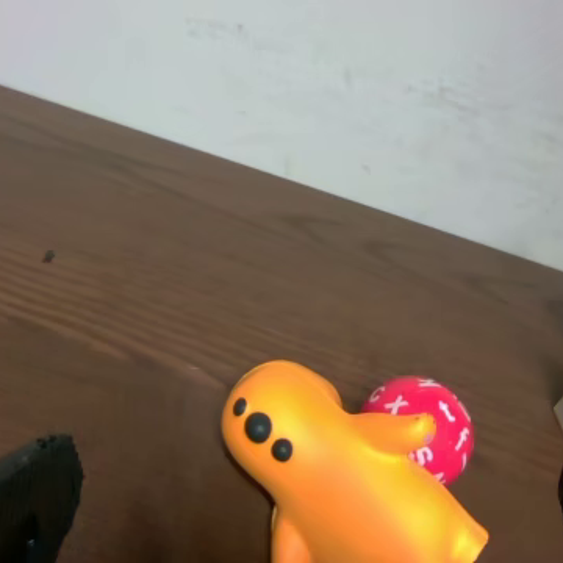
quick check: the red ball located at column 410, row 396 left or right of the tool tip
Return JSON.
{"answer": "right"}
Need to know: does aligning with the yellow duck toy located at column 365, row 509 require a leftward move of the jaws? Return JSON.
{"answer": false}
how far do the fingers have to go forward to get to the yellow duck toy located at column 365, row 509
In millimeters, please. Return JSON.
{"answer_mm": 81}
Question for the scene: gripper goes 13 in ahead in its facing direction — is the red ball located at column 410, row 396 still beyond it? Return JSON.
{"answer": false}
